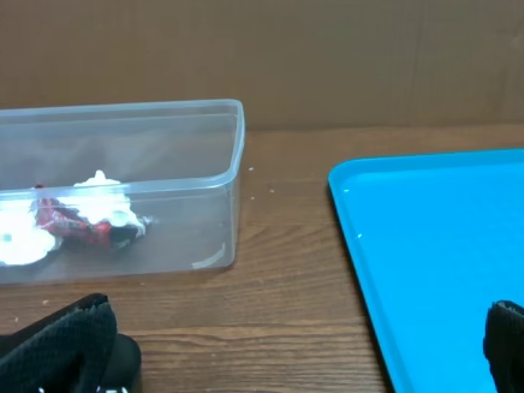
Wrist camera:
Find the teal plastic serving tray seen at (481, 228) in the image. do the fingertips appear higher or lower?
lower
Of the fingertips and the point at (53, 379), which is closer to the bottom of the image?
the point at (53, 379)
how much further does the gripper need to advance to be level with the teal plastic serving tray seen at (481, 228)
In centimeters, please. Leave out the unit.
25.6
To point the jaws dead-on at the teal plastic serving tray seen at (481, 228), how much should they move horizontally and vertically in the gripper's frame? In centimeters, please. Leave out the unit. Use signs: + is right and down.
17.8, 14.4
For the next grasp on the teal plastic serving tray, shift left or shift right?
right
